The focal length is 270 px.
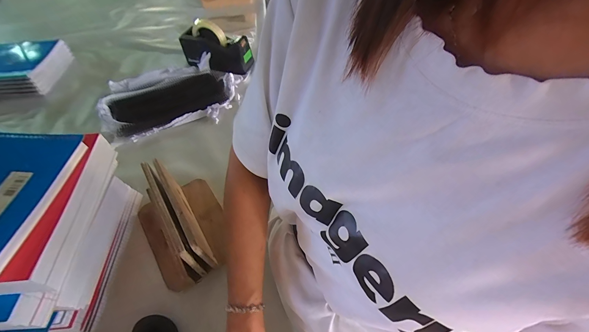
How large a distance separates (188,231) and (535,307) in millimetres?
371

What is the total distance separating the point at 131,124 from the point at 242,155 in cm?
48.2

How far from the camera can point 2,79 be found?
68.3 centimetres

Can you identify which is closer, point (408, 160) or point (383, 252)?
point (408, 160)

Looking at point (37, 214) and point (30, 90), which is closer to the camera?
point (37, 214)

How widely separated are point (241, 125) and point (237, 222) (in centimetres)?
12.4

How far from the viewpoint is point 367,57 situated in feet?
0.574

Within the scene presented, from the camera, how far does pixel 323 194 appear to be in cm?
22.9

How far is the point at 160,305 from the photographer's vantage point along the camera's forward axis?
1.362 feet

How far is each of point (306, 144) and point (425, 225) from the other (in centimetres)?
11.4

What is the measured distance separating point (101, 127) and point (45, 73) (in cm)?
34.9

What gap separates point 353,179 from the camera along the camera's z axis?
20.8 cm

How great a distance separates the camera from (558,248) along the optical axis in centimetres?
13.9

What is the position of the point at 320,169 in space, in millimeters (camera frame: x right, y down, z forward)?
(22, 3, 227)

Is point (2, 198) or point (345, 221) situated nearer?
point (345, 221)

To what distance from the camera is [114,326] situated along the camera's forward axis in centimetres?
39.9

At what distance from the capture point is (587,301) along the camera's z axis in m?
0.136

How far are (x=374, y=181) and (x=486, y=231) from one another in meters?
0.073

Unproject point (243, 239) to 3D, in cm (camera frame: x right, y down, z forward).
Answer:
(-6.6, 9.4, 34.2)

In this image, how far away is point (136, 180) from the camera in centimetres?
60.4

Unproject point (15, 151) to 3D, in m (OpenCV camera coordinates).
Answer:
(-0.388, -0.020, 0.370)

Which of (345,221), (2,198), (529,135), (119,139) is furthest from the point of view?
(119,139)

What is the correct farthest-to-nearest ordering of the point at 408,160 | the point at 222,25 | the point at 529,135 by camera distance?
the point at 222,25 → the point at 408,160 → the point at 529,135
